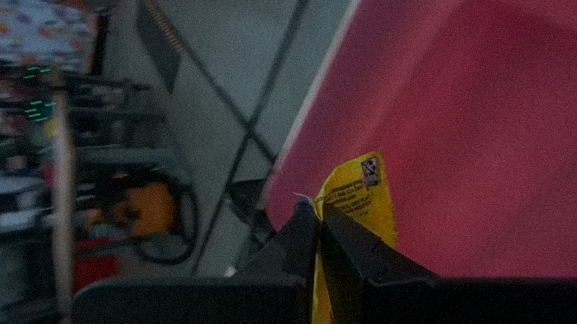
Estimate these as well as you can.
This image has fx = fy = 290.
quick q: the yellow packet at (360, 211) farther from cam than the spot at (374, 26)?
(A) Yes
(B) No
(B) No
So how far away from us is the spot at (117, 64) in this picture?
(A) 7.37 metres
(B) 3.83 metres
(B) 3.83 metres
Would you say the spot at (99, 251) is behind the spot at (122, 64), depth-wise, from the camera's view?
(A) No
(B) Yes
(A) No
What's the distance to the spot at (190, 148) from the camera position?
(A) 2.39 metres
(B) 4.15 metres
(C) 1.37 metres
(A) 2.39 metres
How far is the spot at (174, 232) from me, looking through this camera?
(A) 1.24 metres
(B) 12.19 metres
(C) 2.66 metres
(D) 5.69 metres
(C) 2.66 metres
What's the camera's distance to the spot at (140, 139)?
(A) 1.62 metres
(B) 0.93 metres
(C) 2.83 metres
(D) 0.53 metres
(C) 2.83 metres
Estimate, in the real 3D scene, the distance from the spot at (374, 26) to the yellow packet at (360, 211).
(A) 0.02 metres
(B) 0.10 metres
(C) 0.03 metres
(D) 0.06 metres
(B) 0.10 metres
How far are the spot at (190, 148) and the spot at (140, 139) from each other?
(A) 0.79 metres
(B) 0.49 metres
(A) 0.79 metres
